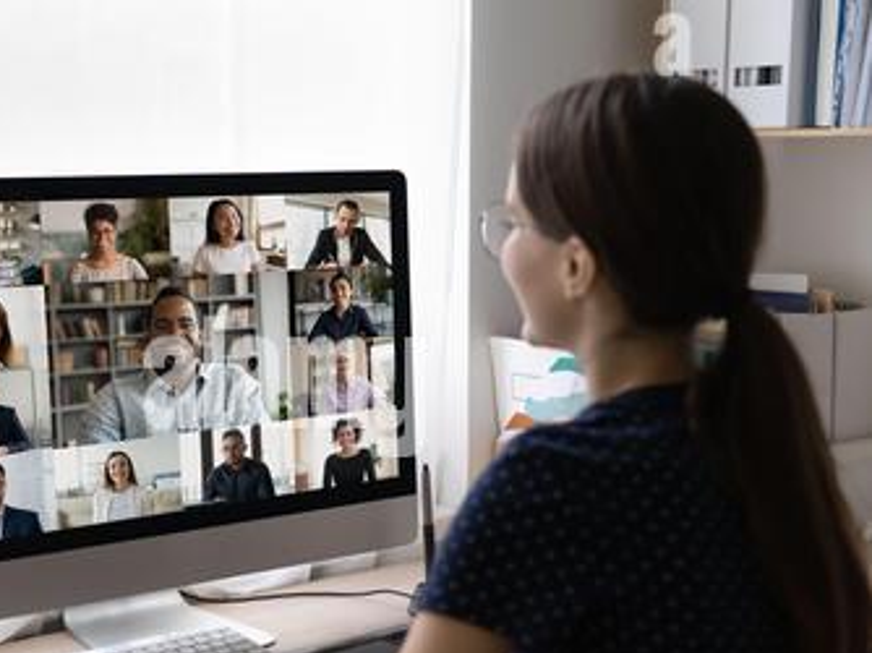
The spot at pixel (168, 450) sits 258 centimeters from the camera.
The range from the camera to the computer monitor at pixel (139, 382) is 256 centimeters.
From the viewpoint of this photo, the monitor stand at pixel (147, 620) is 270 centimeters away.
Along the optical axis, the spot at pixel (43, 359) is offset behind the spot at pixel (721, 450) by 53 centimeters.
Measured from the camera, the spot at pixel (672, 348) is 200 centimeters away.
